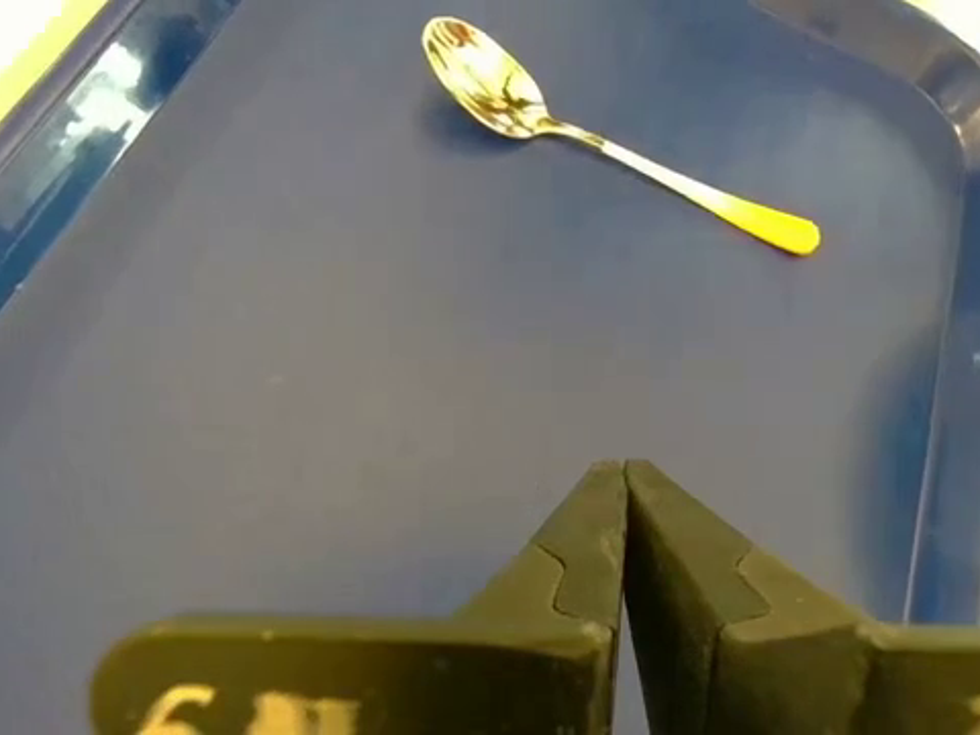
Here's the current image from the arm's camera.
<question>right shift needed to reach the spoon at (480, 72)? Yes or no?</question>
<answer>No</answer>
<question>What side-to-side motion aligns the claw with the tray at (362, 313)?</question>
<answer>Left 7.5 centimeters</answer>
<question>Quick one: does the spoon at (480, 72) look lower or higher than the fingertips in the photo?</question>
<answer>Higher</answer>
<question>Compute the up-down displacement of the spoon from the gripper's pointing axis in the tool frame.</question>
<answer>Up 7.6 centimeters</answer>
